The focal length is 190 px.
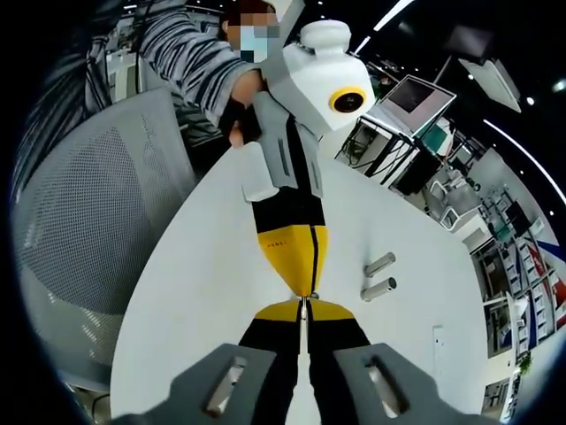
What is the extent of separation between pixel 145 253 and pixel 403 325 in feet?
1.577

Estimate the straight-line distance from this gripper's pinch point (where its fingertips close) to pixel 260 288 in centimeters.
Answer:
12.2

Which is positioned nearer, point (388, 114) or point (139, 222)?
point (139, 222)

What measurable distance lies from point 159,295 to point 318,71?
0.268 meters

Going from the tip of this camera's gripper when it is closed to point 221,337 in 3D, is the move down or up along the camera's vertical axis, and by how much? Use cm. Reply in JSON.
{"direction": "down", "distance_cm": 8.0}

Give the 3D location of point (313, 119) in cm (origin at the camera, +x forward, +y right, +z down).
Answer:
(13.0, 1.5, -7.5)

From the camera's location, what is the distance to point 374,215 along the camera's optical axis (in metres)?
0.439

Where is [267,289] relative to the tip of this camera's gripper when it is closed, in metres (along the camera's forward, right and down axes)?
(0.110, -0.040, 0.035)

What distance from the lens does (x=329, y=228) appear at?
1.144ft

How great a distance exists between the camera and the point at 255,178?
0.096 meters

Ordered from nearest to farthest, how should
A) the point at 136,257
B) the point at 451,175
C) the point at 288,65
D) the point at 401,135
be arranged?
the point at 288,65, the point at 136,257, the point at 401,135, the point at 451,175

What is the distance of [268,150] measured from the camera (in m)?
0.098

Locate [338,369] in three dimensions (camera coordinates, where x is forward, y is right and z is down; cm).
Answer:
(4.5, 1.4, 5.0)

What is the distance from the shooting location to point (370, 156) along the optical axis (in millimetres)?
2067

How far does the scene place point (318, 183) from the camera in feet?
0.499

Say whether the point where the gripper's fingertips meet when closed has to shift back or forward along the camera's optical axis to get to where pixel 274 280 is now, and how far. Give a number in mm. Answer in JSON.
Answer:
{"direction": "forward", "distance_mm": 121}

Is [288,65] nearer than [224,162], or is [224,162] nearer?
[288,65]

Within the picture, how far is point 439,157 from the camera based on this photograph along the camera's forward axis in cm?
135.5

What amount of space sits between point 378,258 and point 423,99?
1.925 ft

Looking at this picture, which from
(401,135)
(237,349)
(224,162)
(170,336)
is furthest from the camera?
(401,135)

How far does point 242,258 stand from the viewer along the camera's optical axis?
0.248m

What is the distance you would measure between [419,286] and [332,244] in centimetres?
26.3

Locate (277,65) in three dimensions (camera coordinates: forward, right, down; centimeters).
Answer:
(9.3, -1.1, -10.0)

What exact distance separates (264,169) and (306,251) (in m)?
0.051

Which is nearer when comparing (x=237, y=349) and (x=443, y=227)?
(x=237, y=349)

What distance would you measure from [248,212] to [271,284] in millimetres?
123

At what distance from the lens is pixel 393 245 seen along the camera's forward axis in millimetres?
400
